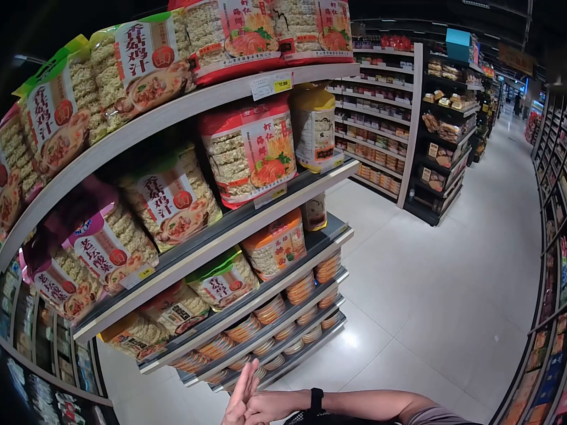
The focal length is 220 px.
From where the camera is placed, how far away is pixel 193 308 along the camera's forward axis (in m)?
0.592

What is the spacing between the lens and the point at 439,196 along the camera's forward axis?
1.788 m

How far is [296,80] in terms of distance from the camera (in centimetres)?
38.2

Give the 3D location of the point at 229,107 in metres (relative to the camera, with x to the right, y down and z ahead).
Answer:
(-0.105, -0.198, 0.375)

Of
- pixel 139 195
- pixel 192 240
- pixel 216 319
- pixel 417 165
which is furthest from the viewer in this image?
pixel 417 165

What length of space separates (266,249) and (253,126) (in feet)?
1.138

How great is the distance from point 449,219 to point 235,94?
2.547m

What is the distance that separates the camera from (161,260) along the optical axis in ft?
1.488

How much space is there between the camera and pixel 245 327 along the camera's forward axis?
78.2 centimetres

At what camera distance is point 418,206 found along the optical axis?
2.109m

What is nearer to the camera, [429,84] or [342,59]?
[342,59]

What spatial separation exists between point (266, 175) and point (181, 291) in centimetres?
39.7

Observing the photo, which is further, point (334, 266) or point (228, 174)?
point (334, 266)

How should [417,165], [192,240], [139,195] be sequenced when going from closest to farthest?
[139,195], [192,240], [417,165]

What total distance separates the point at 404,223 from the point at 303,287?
1698mm

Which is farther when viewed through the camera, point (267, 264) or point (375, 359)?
point (375, 359)

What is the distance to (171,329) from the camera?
58.2 centimetres

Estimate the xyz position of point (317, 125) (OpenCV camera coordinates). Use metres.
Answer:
(0.082, -0.221, 0.521)

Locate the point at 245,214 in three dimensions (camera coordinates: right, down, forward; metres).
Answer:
(-0.090, 0.005, 0.519)

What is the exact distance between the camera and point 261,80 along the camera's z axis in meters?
0.342

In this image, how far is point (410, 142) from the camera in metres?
1.757

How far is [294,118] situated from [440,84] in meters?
1.757

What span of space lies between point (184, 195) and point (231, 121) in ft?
0.597
